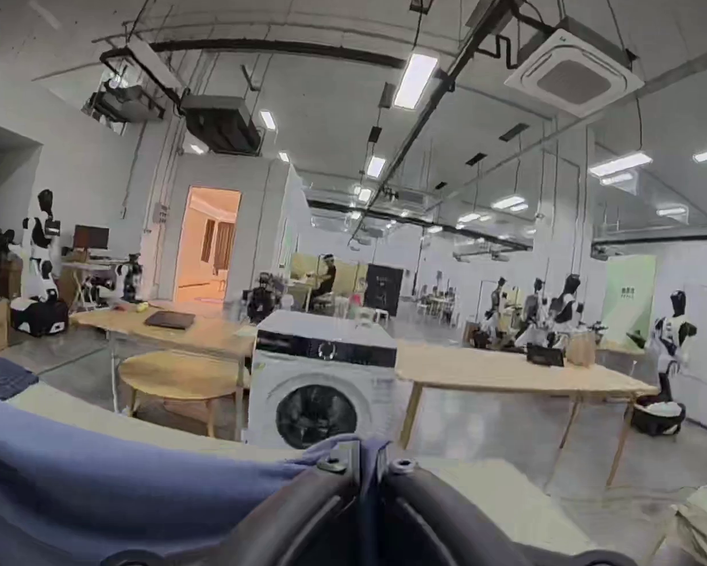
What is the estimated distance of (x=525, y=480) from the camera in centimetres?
76.6

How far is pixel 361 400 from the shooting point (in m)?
1.194

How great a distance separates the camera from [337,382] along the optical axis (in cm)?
118.5

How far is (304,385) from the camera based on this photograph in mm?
1165

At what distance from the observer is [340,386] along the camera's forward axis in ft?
3.889

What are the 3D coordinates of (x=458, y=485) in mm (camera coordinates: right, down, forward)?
(281, 544, 742)

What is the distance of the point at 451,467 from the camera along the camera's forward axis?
0.838 metres

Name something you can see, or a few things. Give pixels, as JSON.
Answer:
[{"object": "shirt", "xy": [66, 480]}]

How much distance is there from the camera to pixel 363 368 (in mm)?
1203

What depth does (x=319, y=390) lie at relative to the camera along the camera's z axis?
1.175m

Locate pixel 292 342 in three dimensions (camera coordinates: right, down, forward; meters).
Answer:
(-0.228, 0.219, 1.185)
